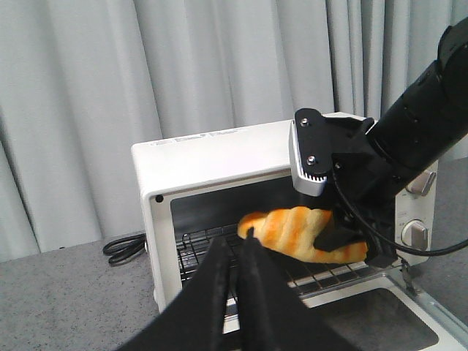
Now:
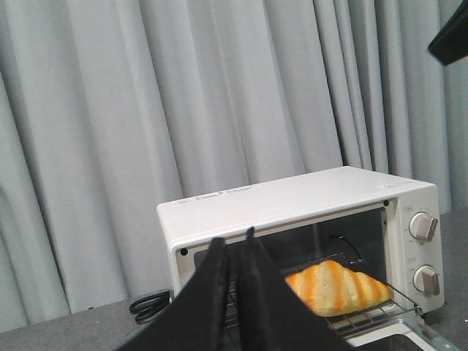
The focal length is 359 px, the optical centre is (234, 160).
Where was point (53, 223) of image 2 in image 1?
[17, 158]
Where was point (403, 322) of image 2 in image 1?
[386, 276]
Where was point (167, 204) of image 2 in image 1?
[143, 144]
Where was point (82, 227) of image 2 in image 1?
[50, 164]
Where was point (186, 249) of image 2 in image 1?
[161, 196]
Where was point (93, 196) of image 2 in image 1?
[62, 131]
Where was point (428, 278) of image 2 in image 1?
[417, 233]
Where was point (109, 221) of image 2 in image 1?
[80, 159]
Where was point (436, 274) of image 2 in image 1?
[426, 229]
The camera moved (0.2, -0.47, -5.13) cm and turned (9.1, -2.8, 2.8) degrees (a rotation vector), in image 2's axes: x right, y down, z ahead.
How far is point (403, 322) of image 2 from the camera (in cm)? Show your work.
In image 1: (386, 276)
Lens distortion: small
With the camera's turn undone = (386, 276) rotated by (-9.1, 2.8, -2.8) degrees = (426, 338)
Parallax in x = 426 - 403 = 23 px
Pixels from centre = 426 - 234 = 192 px
Depth = (focal length * move right - pixels from centre * move ahead) / parallax = (359 * 0.2 - 192 * (-5.13)) / 23 = (71.8 - (-984.96)) / 23 = 1056.76 / 23 = 45.9 cm
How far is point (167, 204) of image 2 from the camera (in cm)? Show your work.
In image 1: (143, 144)
Lens distortion: small
With the camera's turn undone = (143, 144) rotated by (-9.1, 2.8, -2.8) degrees = (162, 205)
Parallax in x = 162 - 167 = -5 px, too small to triangulate
Depth ≈ 55.9 cm
